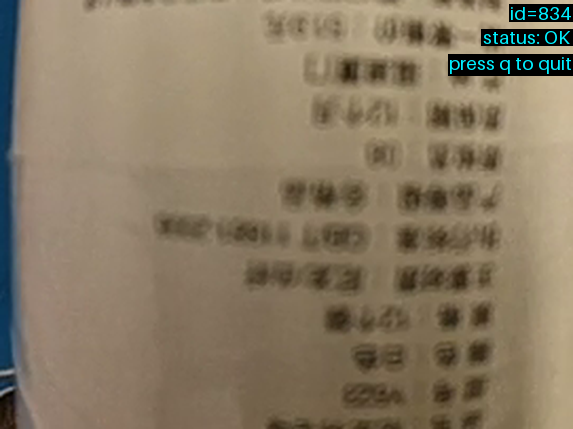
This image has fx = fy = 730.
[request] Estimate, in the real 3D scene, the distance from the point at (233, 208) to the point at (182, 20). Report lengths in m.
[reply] 0.011 m.
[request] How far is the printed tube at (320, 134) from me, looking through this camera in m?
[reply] 0.041 m.
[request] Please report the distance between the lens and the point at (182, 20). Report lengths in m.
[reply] 0.042 m.
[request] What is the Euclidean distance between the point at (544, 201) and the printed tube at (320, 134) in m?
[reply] 0.016 m.
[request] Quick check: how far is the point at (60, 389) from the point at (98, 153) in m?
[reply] 0.018 m.
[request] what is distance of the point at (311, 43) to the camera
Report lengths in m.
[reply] 0.040 m.
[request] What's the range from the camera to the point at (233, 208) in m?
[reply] 0.042 m.
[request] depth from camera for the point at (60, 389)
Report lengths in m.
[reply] 0.050 m.
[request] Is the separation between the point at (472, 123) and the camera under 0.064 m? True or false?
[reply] True.
